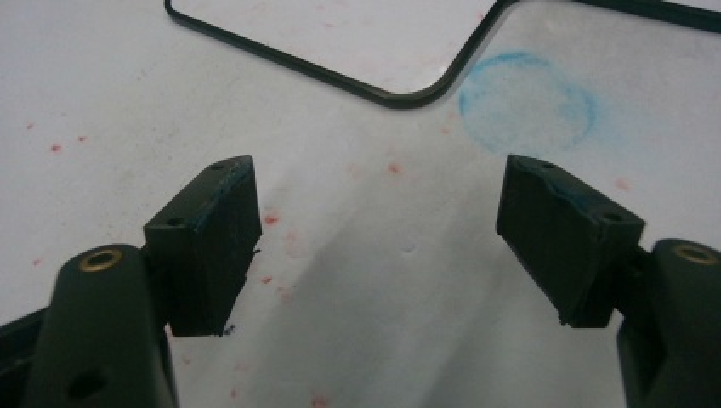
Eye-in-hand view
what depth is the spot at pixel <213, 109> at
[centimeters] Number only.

15.2

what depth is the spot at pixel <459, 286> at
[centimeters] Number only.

10.8

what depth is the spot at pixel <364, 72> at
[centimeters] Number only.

14.9

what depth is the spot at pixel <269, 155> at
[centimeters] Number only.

13.7

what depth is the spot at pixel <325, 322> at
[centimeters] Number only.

10.6

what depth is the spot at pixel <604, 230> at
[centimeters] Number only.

6.5

